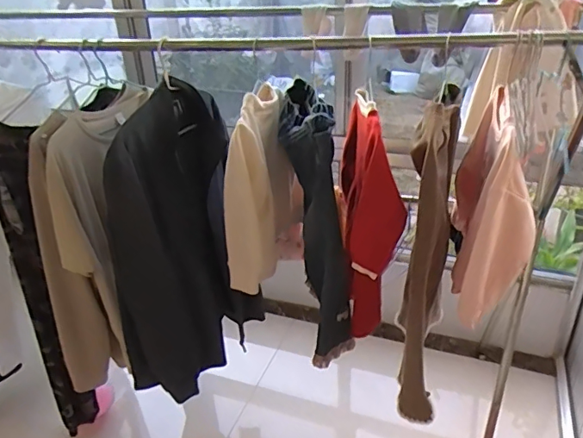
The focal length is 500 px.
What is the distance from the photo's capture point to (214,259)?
134.4cm

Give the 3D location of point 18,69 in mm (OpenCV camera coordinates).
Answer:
(-1176, -644, 2127)

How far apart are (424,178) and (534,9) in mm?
601

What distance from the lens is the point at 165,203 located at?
118.3 centimetres

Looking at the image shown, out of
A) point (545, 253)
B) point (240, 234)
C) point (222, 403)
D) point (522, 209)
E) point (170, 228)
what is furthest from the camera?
point (545, 253)

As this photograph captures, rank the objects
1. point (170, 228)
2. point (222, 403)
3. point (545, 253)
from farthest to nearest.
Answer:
point (545, 253), point (222, 403), point (170, 228)

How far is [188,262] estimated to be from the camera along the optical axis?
1284mm

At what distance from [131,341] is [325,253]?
0.587 meters

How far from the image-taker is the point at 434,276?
1.069 meters

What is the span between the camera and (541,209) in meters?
1.233

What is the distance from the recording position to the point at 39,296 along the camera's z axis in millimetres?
1358

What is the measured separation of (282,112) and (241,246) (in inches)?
12.97

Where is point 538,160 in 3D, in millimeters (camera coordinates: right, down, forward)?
(686, -161, 1382)

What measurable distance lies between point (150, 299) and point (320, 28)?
2.889 ft

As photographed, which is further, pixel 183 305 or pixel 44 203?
pixel 183 305

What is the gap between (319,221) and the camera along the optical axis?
1.072m

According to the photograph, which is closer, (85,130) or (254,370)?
(85,130)

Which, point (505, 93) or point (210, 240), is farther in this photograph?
point (210, 240)

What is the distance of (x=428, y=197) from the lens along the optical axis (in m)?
0.927

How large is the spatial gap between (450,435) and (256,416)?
943 millimetres

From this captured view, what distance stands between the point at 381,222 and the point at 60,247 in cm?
79.5

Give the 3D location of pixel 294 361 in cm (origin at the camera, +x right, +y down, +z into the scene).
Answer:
(1.1, 59.8, 208.0)

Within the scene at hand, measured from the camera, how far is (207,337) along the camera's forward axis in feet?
4.481
